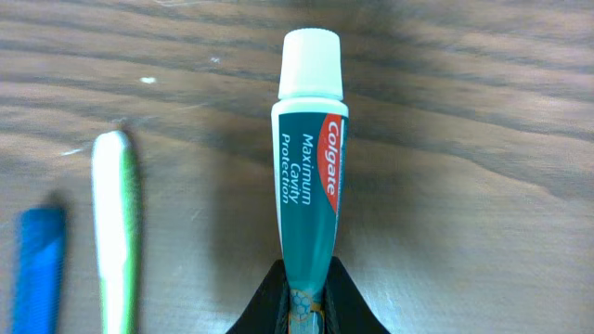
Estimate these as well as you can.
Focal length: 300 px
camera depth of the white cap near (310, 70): 8.1 cm.
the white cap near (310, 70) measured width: 1.6 cm.
